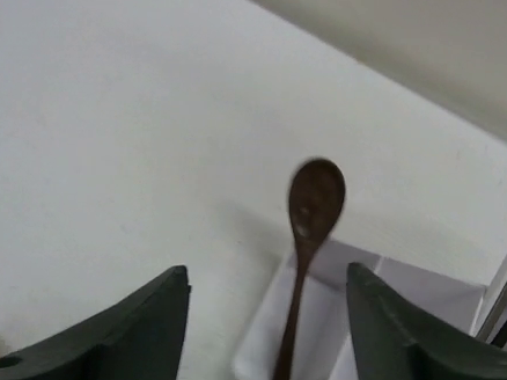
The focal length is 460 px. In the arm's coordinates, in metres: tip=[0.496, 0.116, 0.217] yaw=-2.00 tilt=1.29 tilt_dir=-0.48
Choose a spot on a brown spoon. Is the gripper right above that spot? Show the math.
Brown spoon: at (318, 183)
Where the gripper would land: (232, 349)
Gap right in the picture ≈ 0.037 m
Gap up in the picture ≈ 0.071 m
Picture right, in the arm's axes = (cos(yaw), sin(yaw)) = (cos(-2.00), sin(-2.00)) = (-0.416, -0.909)
Picture up, in the arm's axes = (-sin(yaw), cos(yaw)) = (0.909, -0.416)
Move = gap right × picture right + gap up × picture up = 0.037 × (-0.416, -0.909) + 0.071 × (0.909, -0.416) = (0.049, -0.063) m
New position = tip + move = (0.496, 0.116) + (0.049, -0.063) = (0.545, 0.053) m
Distance to move = √(0.049² + (-0.063)²) = 0.080 m
Lined up (within 0.02 m)? 0.080 ≥ 0.02, so no
